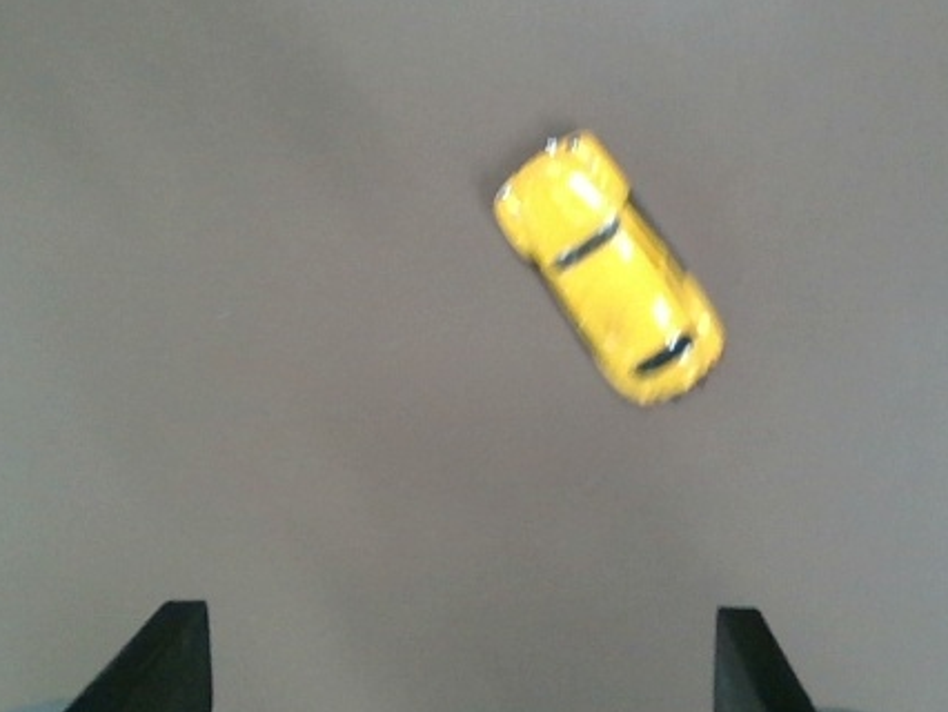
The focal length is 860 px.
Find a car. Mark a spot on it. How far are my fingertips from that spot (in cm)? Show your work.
Where the fingertips would meet: pixel (469, 624), depth ≈ 16.4 cm
Car: pixel (573, 219), depth ≈ 30.8 cm
Ahead = object depth − fingertip depth = 30.8 − 16.4 = 14.4 cm
Right of the fingertips ≈ 2.7 cm
Down from the fingertips ≈ -9.2 cm
Straight-line distance = √(ahead² + right² + down²) = √(14.4² + 2.7² + (-9.2)²) = 17.3 cm
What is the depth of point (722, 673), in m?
0.14
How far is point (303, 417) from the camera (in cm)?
35.4
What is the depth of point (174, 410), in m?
0.36
